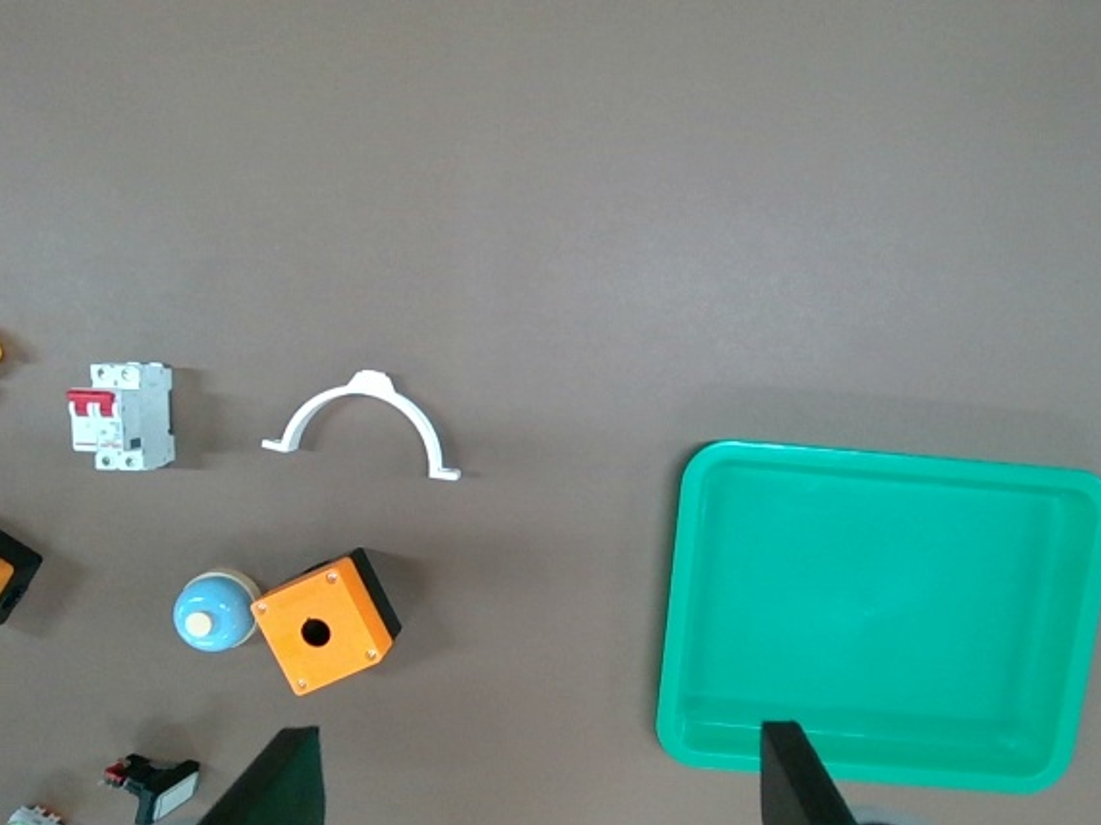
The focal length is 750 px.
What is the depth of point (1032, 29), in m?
0.536
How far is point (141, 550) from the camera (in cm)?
60.3
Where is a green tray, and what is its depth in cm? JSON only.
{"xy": [891, 602], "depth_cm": 59.9}
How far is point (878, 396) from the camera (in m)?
0.576
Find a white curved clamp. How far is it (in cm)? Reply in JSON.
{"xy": [375, 384], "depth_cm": 56.8}
